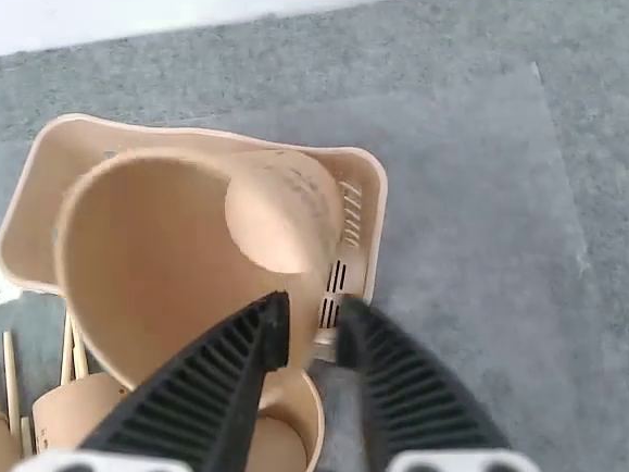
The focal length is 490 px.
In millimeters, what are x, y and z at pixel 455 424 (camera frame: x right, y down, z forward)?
(25, 33, 87)

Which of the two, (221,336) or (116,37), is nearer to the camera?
(221,336)

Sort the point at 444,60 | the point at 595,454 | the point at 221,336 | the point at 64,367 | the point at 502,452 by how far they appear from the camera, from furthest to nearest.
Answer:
the point at 444,60
the point at 64,367
the point at 595,454
the point at 221,336
the point at 502,452

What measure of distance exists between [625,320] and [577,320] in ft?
0.101

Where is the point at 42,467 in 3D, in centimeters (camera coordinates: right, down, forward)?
(-3.9, 3.3, 7.3)

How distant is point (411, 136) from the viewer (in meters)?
0.380

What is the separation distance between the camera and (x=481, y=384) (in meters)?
0.316

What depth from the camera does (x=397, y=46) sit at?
1.346ft

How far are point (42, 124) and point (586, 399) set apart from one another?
17.93 inches

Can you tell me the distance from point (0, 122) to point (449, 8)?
1.289 feet

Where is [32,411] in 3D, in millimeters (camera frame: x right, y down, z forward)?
(-189, 117, 336)

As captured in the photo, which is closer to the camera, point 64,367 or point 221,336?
point 221,336

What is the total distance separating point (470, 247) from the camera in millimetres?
346

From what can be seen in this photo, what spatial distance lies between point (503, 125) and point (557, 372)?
0.185 meters

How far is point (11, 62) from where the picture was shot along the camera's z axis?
43.7 centimetres

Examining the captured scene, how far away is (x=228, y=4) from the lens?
1.344ft

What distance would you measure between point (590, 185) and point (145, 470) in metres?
0.367

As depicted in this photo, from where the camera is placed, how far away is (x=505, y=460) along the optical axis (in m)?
0.076

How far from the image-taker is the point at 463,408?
0.090 meters

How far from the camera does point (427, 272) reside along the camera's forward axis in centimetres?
34.3

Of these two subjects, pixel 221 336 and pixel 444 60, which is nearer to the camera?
pixel 221 336

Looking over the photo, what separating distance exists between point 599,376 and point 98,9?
45.1 centimetres

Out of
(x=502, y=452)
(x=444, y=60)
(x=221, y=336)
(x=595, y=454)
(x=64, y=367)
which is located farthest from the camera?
(x=444, y=60)
